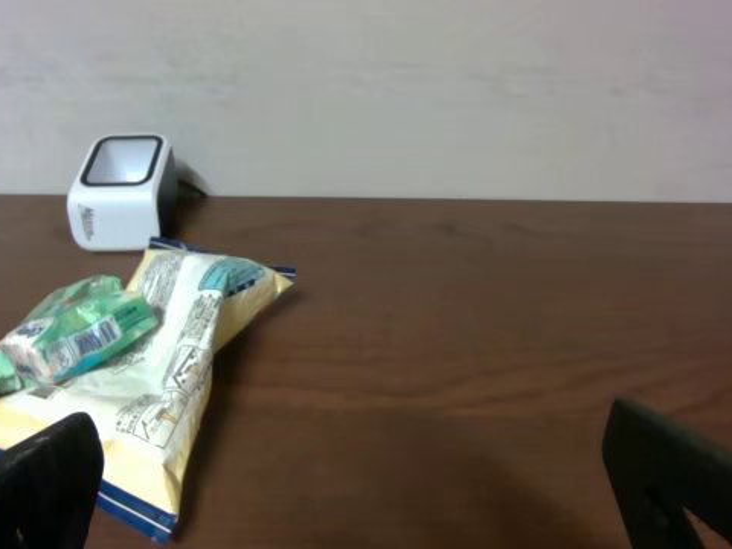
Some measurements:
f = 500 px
**After going 30 cm forward, am I still short of the packet @ (141, 395)? Answer yes or no.**
No

**How far left or right should I steer the arm to line up with the packet @ (141, 395)? No need to be exact. Answer in a sentence.**
I'd say 11 cm to the left.

